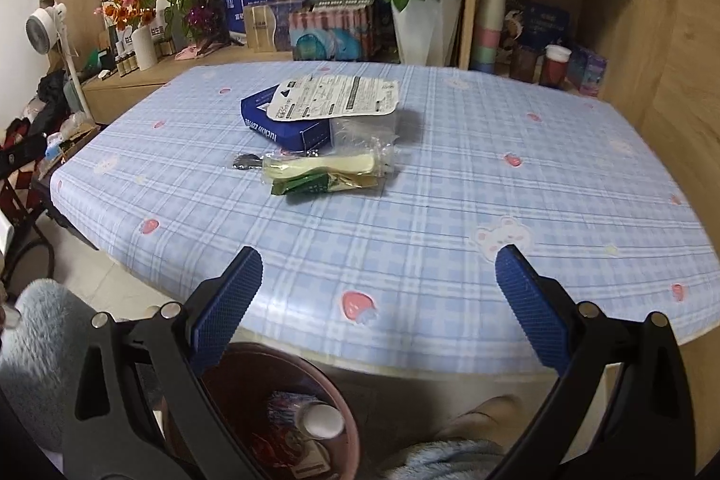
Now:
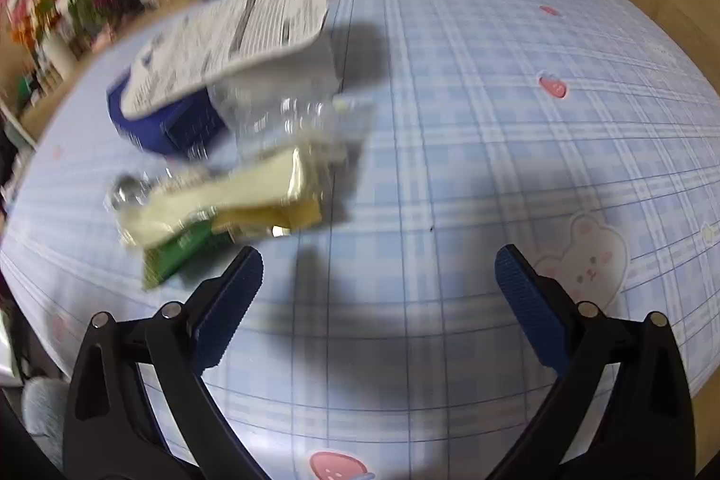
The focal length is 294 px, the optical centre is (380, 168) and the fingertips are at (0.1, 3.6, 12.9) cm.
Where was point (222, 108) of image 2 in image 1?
[338, 132]
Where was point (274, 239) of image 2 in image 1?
[351, 195]
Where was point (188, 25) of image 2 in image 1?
[313, 82]
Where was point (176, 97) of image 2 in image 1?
[309, 120]
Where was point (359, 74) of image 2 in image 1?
[405, 137]
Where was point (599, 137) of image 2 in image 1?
[532, 187]
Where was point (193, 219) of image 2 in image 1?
[318, 169]
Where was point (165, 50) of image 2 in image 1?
[298, 92]
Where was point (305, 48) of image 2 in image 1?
[384, 116]
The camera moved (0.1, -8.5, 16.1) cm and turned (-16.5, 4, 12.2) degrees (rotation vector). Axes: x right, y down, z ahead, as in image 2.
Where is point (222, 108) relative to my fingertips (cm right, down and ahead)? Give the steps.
Same point in image 1: (338, 132)
Lens distortion: too large to triangulate
Estimated depth ~ 15.7 cm
Right of the camera ~ -9.6 cm
Down from the camera ~ -3.6 cm
Offset = (right, down, depth) - fingertips = (-9.6, -3.6, 15.7) - (0.1, 3.6, 12.9) = (-9.7, -7.2, 2.8) cm
Would the fingertips close on that exact spot? no
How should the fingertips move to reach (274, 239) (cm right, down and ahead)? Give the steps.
Same point in image 1: (351, 195)
Lens distortion: small
With the camera's turn undone = (351, 195) rotated by (16.5, -4, -12.2) degrees = (327, 118)
Disparity in y = 118 - 239 = -121 px
Pixels from centre = 118 - 168 = -50 px
Depth = (focal length * move down - pixels from centre * move ahead) / disparity = (294 * (-8.5) - (-50) * 16.1) / (-121) = (-2499 - (-805)) / (-121) = -1694 / (-121) = 14.0 cm
Right of the camera ~ -5.4 cm
Down from the camera ~ 3.7 cm
Offset = (right, down, depth) - fingertips = (-5.4, 3.7, 14.0) - (0.1, 3.6, 12.9) = (-5.5, 0.1, 1.1) cm
Would the fingertips close on that exact spot? no
